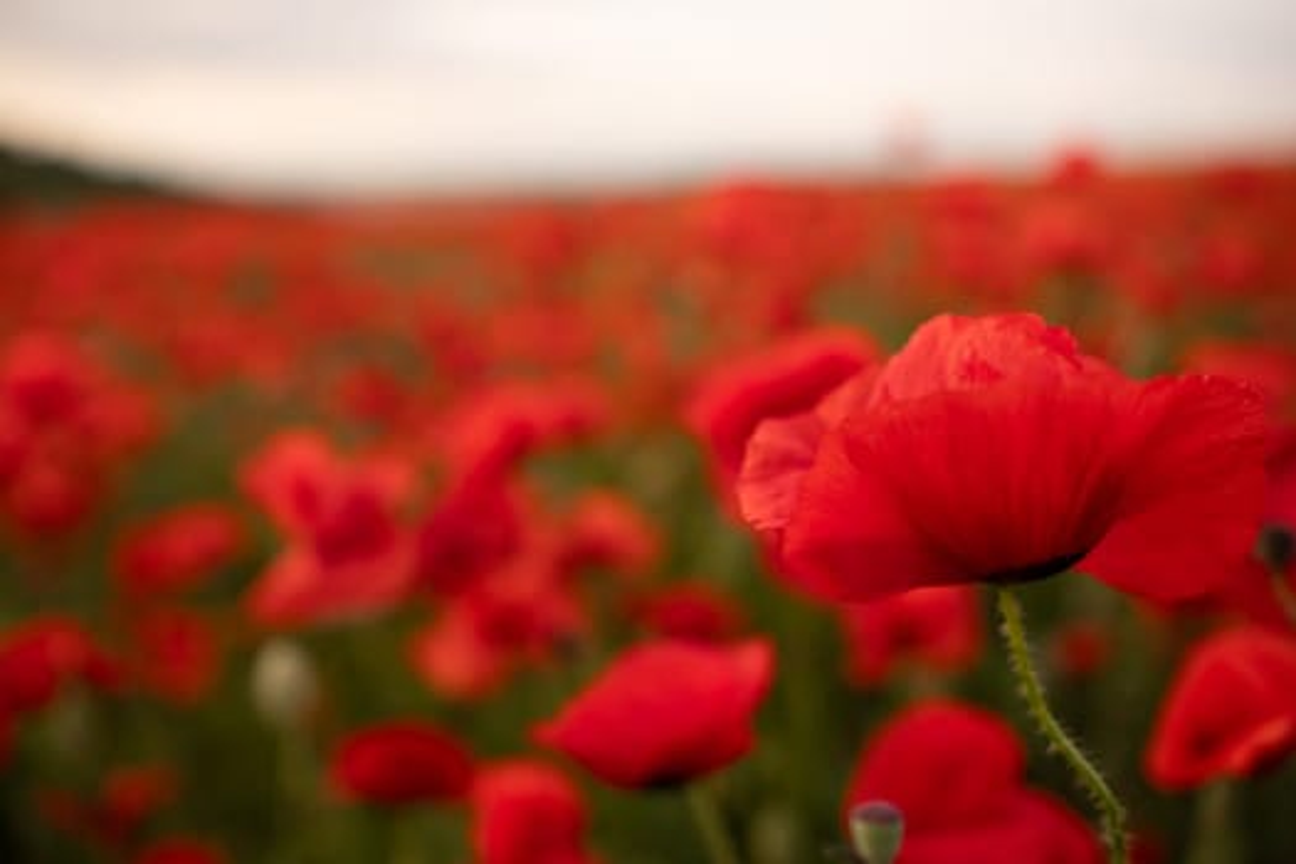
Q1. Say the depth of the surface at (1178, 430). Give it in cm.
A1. 25.1 cm

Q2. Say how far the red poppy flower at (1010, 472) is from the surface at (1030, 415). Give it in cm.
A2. 0.8 cm

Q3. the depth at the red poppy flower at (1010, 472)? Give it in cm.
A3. 25.4 cm

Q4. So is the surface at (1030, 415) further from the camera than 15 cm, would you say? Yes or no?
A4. yes

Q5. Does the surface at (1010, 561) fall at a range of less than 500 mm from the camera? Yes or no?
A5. yes

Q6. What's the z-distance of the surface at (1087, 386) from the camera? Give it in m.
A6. 0.249 m

